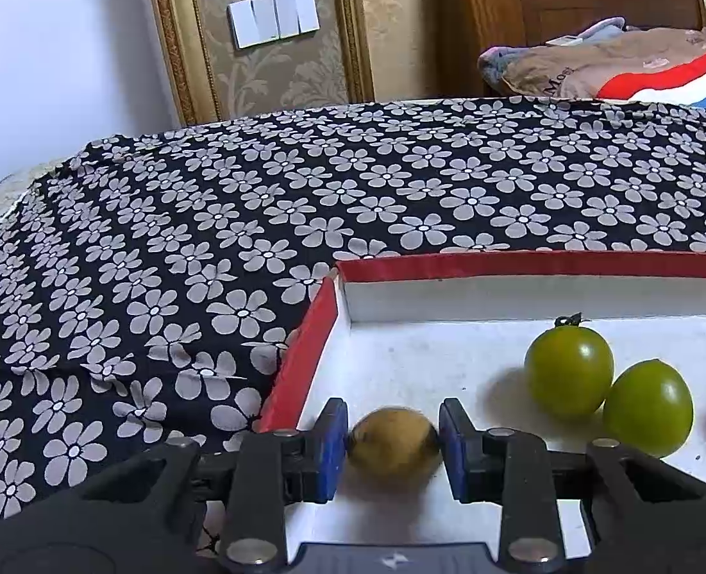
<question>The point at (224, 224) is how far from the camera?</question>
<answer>33.5 centimetres</answer>
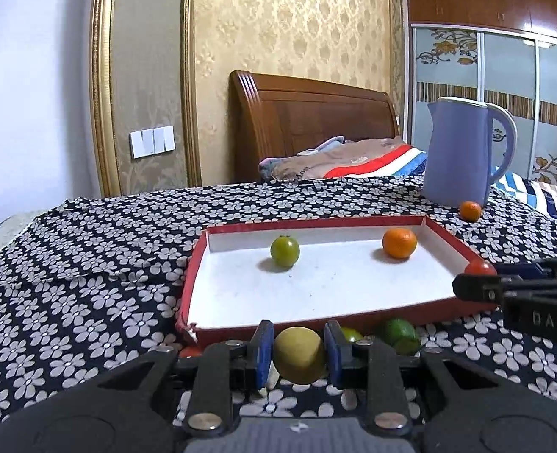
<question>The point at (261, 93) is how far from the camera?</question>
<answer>135.6 centimetres</answer>
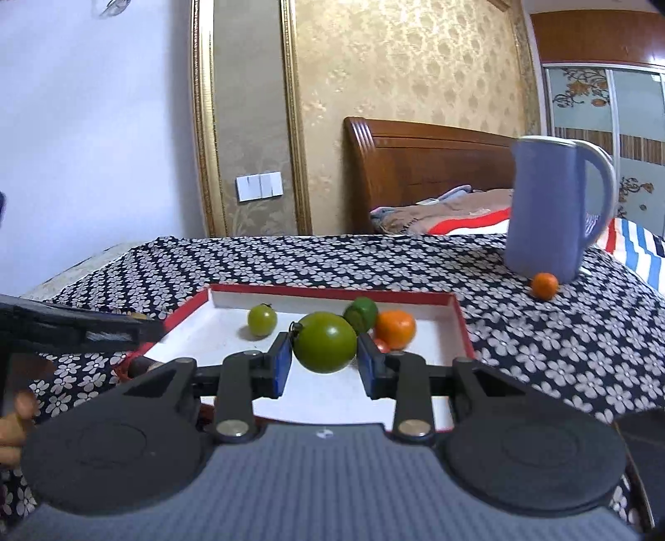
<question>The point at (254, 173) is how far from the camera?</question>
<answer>109.5 centimetres</answer>
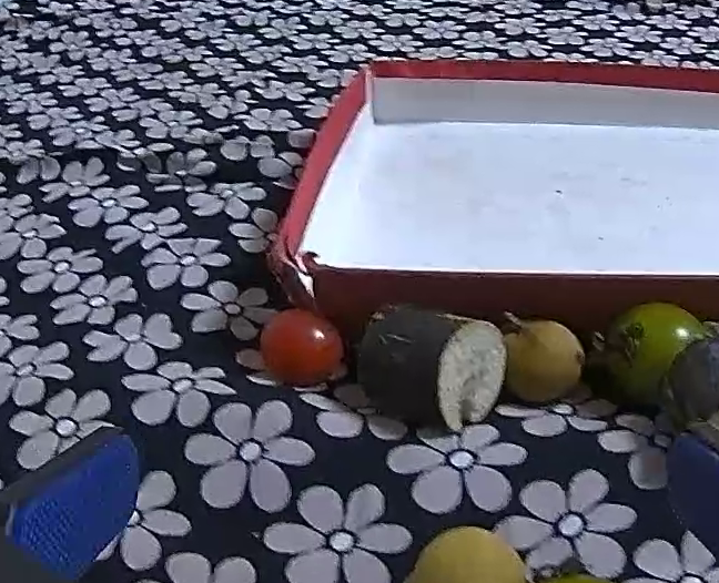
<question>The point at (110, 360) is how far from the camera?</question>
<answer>28.5 centimetres</answer>
